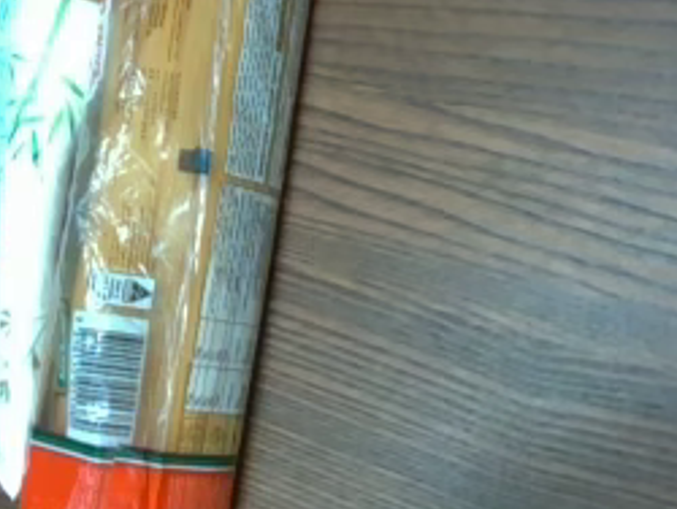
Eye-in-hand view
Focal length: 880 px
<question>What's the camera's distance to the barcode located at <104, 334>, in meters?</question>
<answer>0.301</answer>
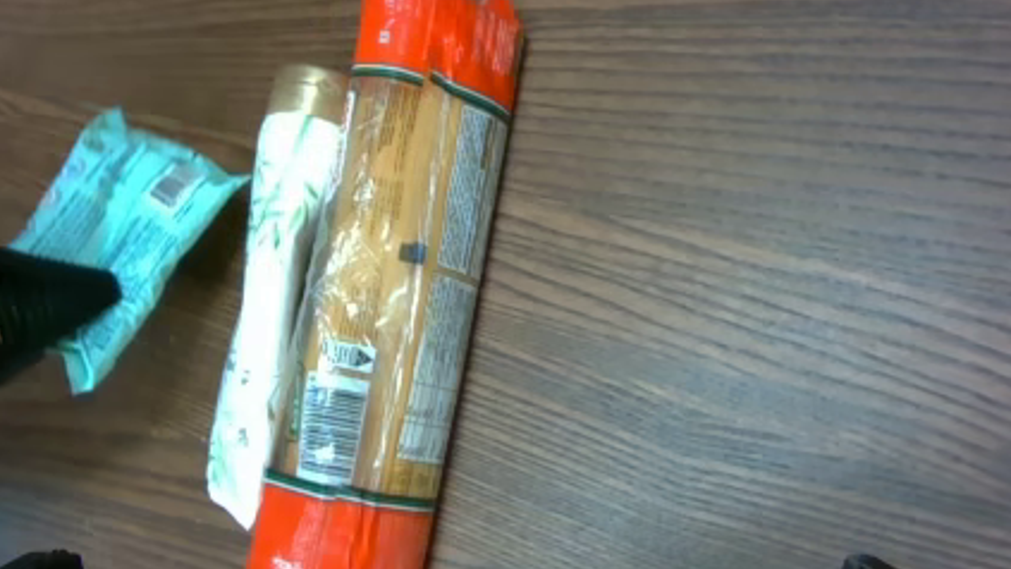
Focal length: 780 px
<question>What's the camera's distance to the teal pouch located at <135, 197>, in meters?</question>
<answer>0.384</answer>
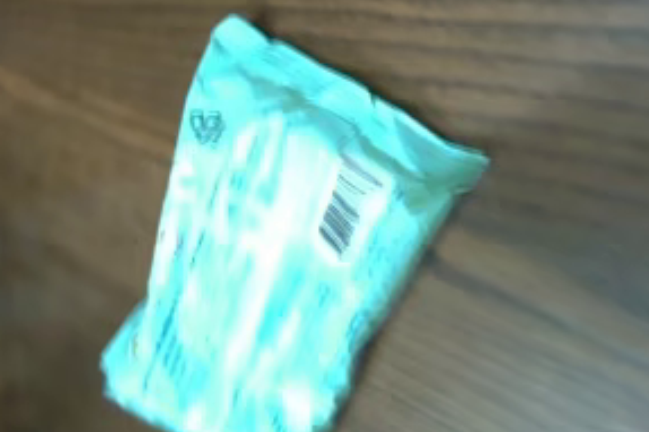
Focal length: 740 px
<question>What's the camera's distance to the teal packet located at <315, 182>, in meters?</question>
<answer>0.187</answer>
